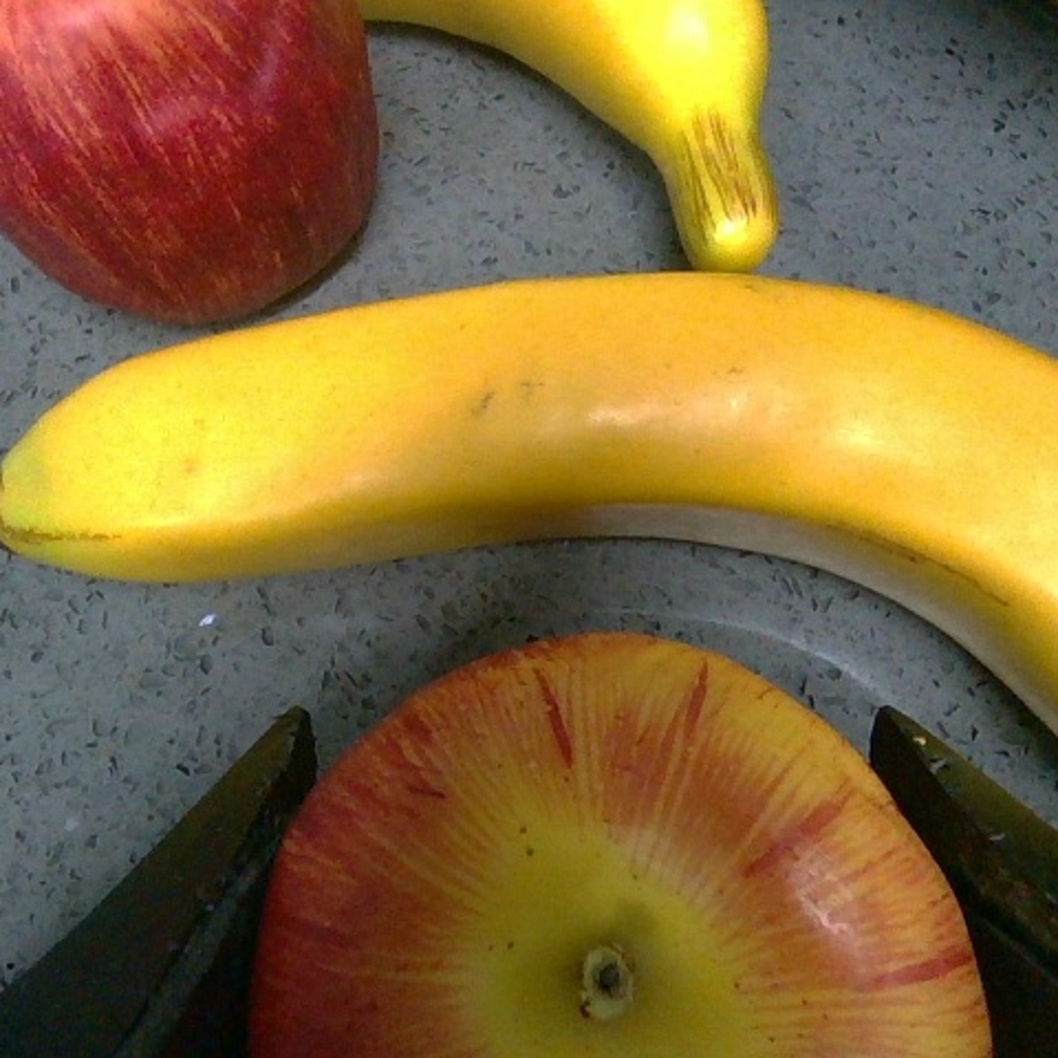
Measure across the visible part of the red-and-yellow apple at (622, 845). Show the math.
Physical size ≈ 5.3 cm
Edge pixels: (283, 845), (922, 845)
Size in the image = 922 - 283 = 639 px
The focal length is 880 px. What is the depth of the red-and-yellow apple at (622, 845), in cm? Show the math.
Distance from the camera = focal length · physical size / size in the image = 880 · 5.3 / 639 = 7.3 cm
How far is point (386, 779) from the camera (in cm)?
7.2
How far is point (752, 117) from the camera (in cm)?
14.2
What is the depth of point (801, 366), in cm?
11.0
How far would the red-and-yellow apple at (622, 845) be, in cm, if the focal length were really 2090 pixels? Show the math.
Distance from the camera = focal length · physical size / size in the image = 2090 · 5.3 / 639 = 17.3 cm
